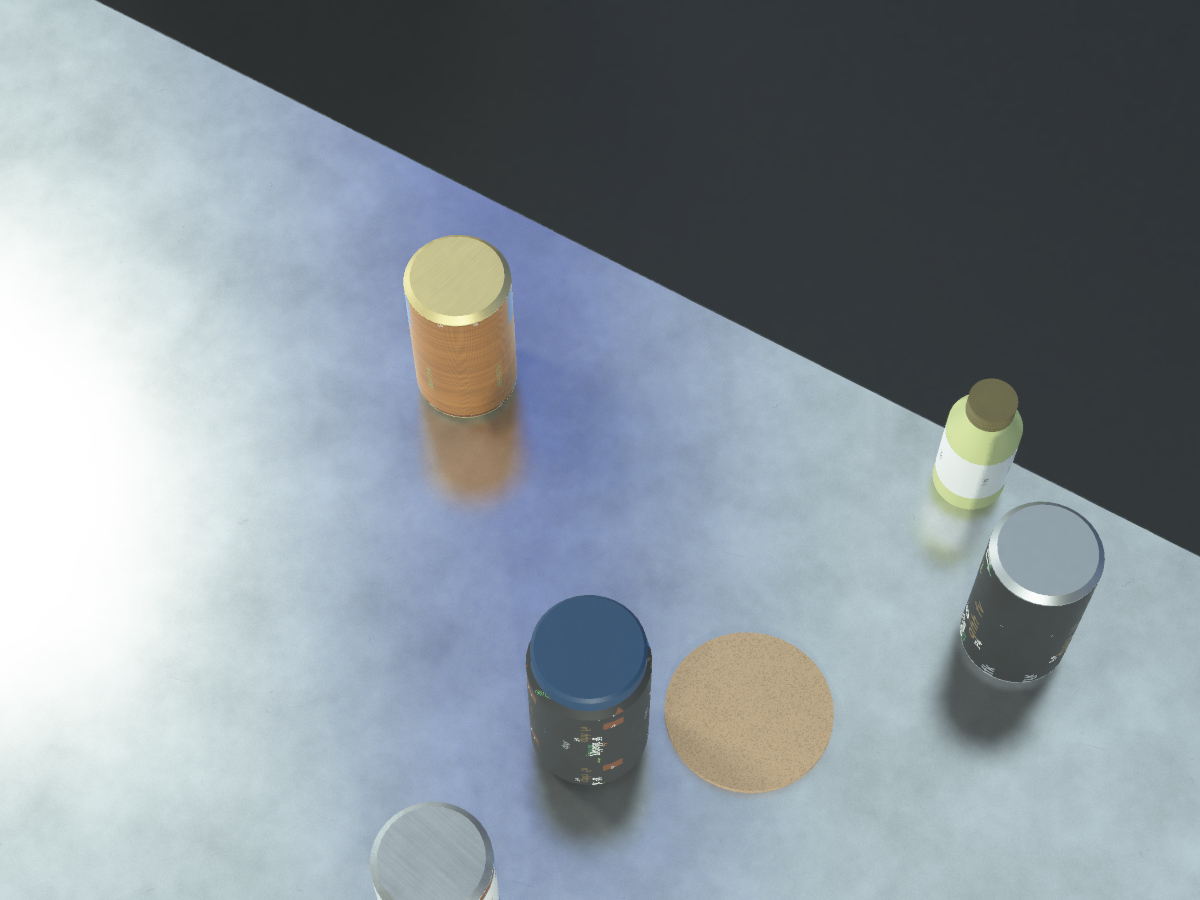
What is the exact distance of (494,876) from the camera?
1177 millimetres

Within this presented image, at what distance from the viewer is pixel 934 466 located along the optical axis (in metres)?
1.403

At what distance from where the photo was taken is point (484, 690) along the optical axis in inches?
52.65

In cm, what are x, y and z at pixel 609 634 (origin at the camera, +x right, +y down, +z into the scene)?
(0.5, 10.2, 121.4)

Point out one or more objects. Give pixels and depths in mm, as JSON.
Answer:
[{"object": "jar", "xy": [589, 689], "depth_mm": 1198}]

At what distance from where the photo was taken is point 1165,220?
245.8cm

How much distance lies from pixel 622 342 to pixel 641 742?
0.969ft

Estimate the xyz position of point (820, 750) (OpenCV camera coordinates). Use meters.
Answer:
(0.133, 0.181, 1.315)

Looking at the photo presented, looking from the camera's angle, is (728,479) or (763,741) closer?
(763,741)

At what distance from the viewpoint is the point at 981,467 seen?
134.7 centimetres

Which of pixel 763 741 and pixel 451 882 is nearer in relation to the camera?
pixel 451 882

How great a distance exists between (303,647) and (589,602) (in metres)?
0.221

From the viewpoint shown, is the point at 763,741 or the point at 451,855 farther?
the point at 763,741

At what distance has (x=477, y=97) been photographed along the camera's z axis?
99.99 inches

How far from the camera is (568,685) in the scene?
1.199 m

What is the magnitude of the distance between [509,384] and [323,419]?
0.124m

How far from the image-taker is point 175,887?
1.278 metres

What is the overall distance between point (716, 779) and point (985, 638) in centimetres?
18.1
